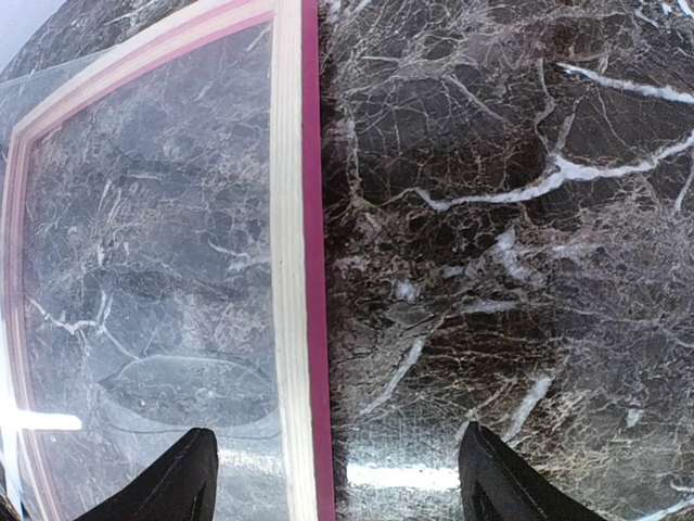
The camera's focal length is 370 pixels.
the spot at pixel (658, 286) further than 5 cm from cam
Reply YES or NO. YES
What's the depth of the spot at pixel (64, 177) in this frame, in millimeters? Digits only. 238
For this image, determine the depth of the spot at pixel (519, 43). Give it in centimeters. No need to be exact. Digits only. 13
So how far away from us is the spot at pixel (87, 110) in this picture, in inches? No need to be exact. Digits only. 9
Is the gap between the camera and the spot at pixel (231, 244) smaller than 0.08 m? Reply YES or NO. NO
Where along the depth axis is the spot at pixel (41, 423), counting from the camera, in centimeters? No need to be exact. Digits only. 26
